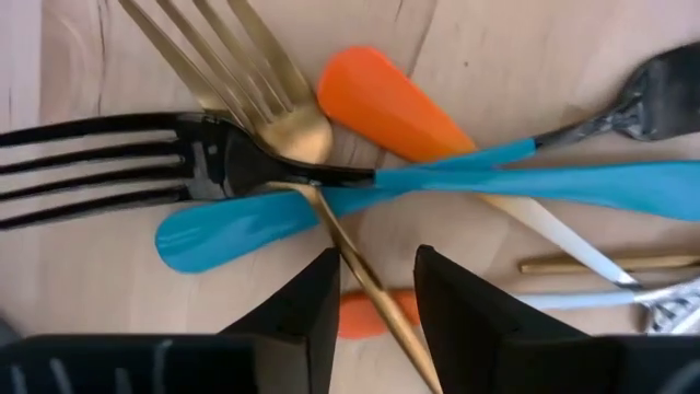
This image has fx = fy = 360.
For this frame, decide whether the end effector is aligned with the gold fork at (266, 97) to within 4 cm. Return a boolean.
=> false
